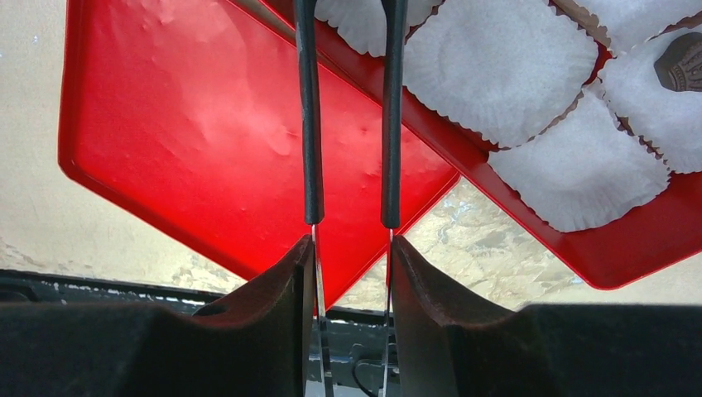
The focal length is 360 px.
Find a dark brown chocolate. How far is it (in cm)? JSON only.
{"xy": [679, 65], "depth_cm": 17.0}
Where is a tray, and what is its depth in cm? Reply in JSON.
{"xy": [181, 121], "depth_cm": 24.5}
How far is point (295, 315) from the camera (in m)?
0.085
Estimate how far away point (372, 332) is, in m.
0.347
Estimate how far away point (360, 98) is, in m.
0.215
